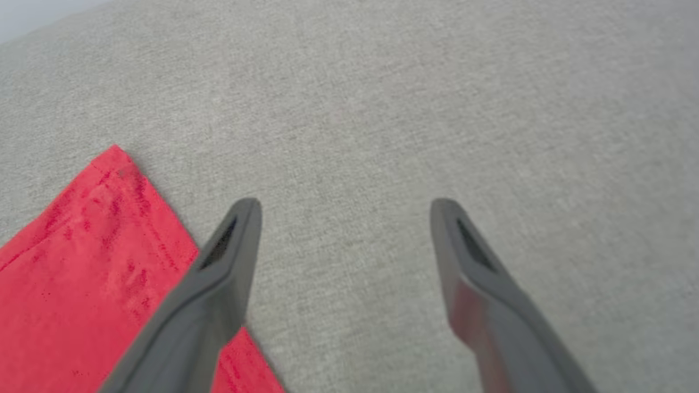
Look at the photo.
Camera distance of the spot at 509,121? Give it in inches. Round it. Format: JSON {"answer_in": 9}
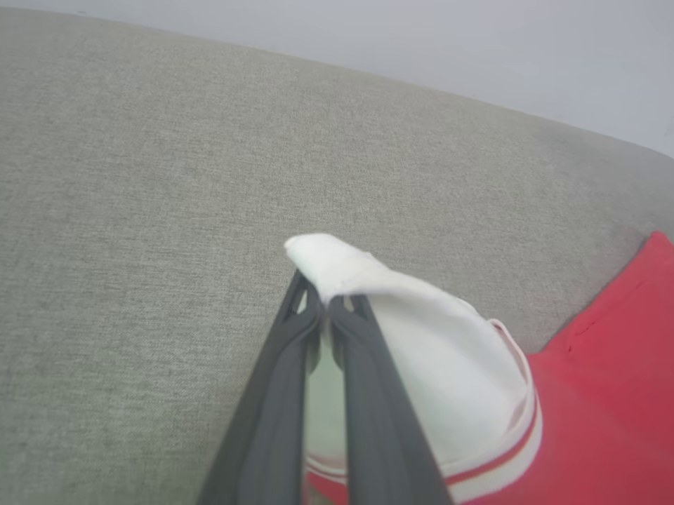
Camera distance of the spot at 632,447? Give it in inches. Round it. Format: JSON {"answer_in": 7}
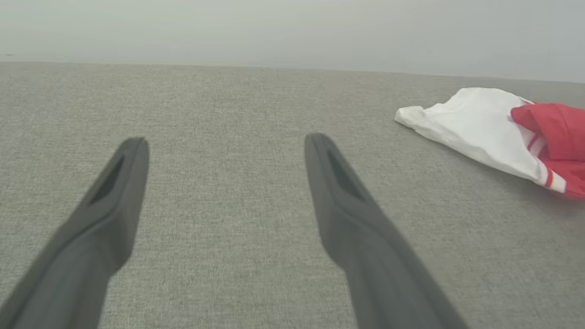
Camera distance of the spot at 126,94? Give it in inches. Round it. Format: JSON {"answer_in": 14}
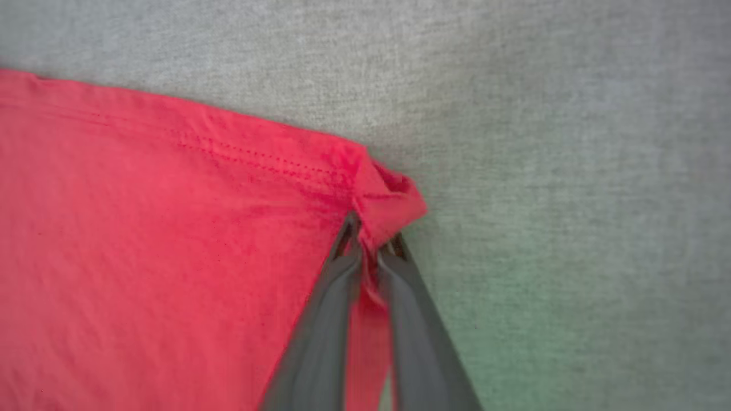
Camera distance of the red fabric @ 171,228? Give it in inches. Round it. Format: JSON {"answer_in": 4}
